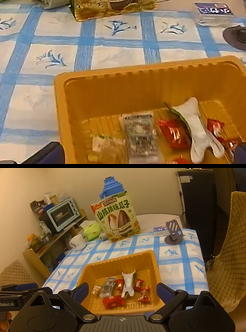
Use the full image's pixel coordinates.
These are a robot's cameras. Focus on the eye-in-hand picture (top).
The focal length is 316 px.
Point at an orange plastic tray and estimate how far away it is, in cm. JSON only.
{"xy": [90, 94], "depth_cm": 41.7}
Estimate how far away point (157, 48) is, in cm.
58.0
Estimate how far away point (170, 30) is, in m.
0.633
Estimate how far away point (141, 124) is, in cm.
40.8
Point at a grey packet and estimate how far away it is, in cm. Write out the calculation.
Position in the image: (141, 141)
Endpoints: (126, 144), (157, 138)
Apparent size = √((157 − 126)² + (144 − 138)²) = 32 px
Real size ≈ 4.0 cm
Depth = focal length × real size ÷ apparent size = 316 × 4.0 ÷ 32 = 39.5 cm
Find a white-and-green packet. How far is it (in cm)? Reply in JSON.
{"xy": [200, 130], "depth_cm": 40.4}
